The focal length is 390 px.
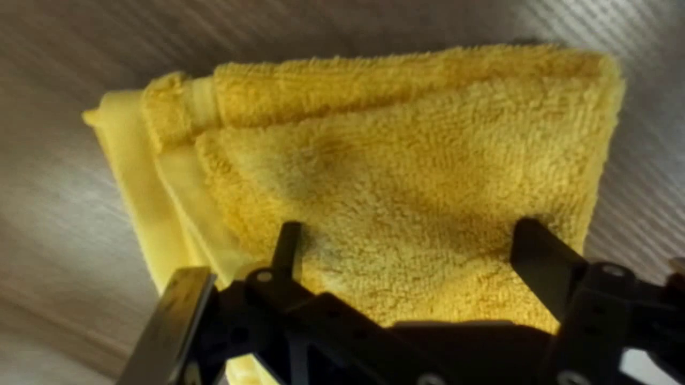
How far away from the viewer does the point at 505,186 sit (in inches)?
5.84

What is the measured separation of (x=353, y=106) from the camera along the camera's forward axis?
0.14 meters

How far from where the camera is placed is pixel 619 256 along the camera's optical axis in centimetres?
17.4

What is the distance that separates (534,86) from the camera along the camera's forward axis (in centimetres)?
13.1

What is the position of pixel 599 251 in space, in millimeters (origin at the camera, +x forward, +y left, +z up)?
(173, -113, -25)

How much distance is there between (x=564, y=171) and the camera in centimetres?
14.4

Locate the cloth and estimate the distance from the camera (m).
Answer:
(417, 170), 0.146 m

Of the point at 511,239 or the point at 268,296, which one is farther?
the point at 511,239

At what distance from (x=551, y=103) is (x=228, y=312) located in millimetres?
123

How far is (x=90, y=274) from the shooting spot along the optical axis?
19.4cm

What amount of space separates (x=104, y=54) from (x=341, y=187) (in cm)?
10.1

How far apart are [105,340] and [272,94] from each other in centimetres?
17.3

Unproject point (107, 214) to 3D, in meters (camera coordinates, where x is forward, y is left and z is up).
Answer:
(0.178, 0.107, -0.010)

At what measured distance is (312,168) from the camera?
14.7 cm

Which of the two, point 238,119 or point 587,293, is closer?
point 587,293

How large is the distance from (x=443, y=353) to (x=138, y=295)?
17.0cm

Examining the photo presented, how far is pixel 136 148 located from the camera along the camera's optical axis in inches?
5.82

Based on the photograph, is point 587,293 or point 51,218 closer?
point 587,293
